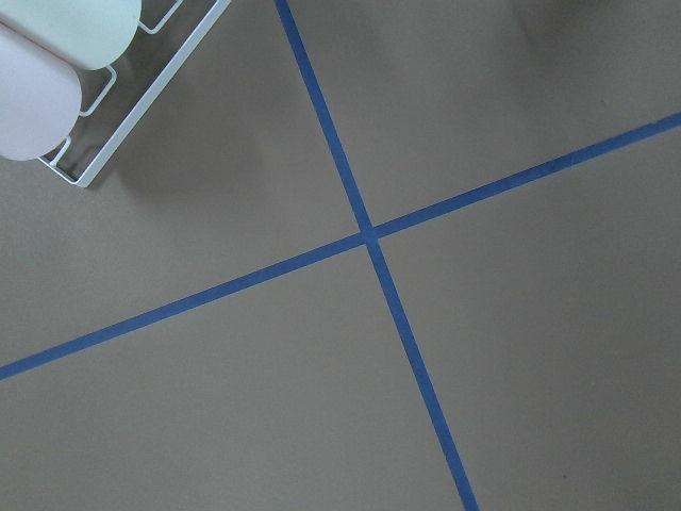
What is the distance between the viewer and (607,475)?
36.5 cm

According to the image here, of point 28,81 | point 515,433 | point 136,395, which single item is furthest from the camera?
point 136,395

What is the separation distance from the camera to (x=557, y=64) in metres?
0.387

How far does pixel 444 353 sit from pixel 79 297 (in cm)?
29.8

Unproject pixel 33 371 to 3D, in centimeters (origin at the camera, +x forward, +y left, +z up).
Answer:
(40.4, 25.2, -9.2)

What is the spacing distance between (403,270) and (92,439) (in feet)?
0.931

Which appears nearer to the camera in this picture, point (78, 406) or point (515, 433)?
point (515, 433)

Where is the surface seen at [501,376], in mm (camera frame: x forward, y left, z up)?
(376, -122, -89)

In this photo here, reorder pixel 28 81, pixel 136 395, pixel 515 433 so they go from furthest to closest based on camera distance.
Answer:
pixel 136 395 > pixel 515 433 > pixel 28 81

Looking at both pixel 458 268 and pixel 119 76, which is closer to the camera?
pixel 458 268

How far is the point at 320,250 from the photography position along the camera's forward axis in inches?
15.44

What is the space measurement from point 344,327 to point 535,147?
0.204m

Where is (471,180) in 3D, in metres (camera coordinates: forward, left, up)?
(0.386, -0.102, 0.061)

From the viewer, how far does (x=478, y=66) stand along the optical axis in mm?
391

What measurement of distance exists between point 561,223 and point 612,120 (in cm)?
8.9

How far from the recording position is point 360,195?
392 mm

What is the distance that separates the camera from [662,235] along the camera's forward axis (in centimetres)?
37.2

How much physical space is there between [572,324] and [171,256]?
318 mm

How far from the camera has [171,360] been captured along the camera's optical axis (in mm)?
396

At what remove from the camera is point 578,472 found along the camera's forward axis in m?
0.367

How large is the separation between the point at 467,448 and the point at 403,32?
0.329 m

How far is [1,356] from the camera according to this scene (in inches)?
16.04
